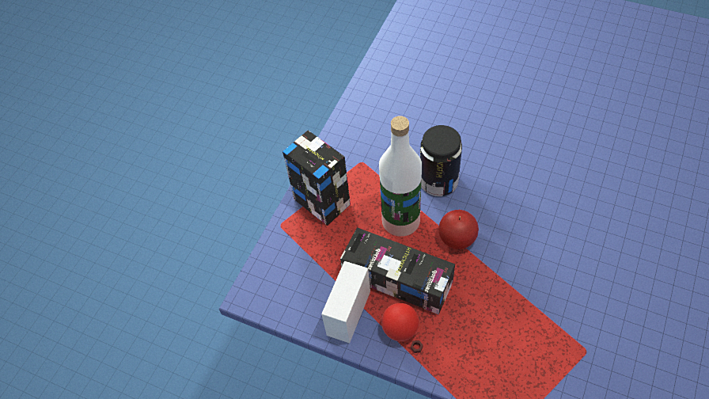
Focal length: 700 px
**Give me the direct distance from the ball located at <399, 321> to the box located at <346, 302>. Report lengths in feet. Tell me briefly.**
roughly 0.3 feet

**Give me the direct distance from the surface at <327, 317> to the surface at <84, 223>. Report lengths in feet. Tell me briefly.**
roughly 5.1 feet

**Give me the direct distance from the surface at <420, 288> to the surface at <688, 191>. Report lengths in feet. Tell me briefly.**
roughly 2.0 feet

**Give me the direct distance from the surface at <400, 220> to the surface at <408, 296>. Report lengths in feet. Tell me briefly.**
roughly 0.5 feet

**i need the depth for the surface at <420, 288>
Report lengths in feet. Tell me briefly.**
Somewhere near 4.0 feet.

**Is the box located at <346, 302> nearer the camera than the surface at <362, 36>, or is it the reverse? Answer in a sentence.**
The box located at <346, 302> is in front.

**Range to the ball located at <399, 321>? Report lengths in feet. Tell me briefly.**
Close to 4.0 feet.

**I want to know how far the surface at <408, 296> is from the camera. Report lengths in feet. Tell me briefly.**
4.2 feet, roughly.

